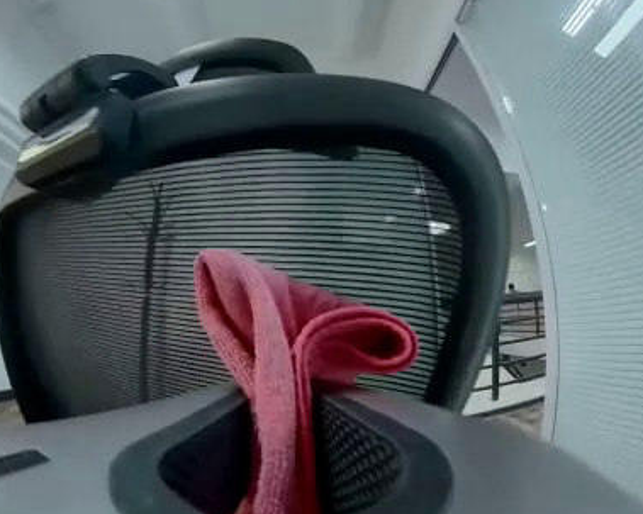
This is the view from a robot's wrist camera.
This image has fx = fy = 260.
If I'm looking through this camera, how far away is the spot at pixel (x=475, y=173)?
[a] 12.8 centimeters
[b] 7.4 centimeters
a

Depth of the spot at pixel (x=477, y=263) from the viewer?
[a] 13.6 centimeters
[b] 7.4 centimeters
a

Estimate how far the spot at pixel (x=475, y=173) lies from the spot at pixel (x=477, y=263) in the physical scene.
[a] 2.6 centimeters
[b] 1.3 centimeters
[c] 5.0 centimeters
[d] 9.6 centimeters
c

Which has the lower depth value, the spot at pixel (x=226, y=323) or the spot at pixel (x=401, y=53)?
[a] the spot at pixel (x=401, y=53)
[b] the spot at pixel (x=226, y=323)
b

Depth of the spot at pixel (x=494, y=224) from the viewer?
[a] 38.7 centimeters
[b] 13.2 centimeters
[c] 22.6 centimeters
b

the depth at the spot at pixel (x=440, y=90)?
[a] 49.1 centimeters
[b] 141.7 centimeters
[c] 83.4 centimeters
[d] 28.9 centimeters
b

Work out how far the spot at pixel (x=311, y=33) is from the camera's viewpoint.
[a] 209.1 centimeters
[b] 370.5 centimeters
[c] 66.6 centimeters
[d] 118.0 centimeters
a

